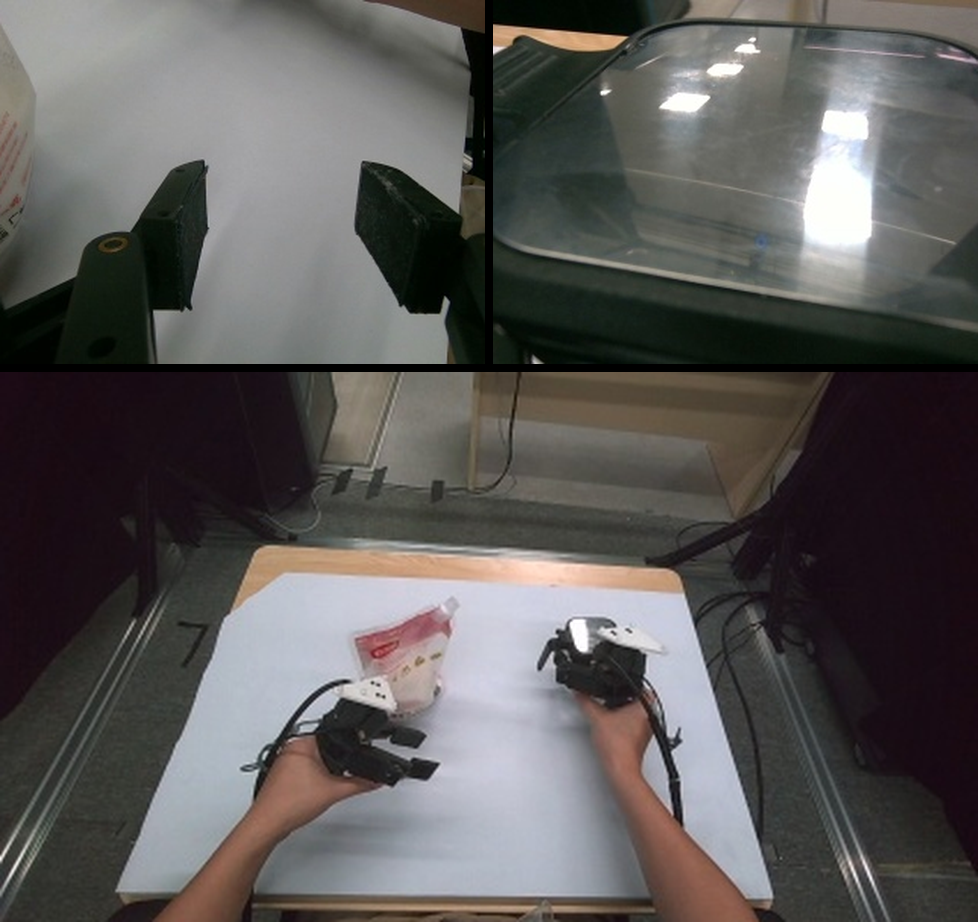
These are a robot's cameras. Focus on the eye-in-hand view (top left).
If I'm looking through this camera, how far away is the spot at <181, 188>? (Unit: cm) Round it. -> Measured from the camera, the spot at <181, 188> is 9 cm away.
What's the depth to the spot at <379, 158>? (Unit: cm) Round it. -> Along the camera's viewing axis, the spot at <379, 158> is 24 cm out.
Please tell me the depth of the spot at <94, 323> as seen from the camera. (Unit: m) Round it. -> The range from the camera to the spot at <94, 323> is 0.05 m.
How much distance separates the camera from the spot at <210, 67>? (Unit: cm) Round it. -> In this image, the depth of the spot at <210, 67> is roughly 23 cm.
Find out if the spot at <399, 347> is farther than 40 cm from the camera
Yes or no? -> no
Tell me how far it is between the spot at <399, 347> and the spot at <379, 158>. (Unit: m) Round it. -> A string stretched from the spot at <399, 347> to the spot at <379, 158> would measure 0.13 m.
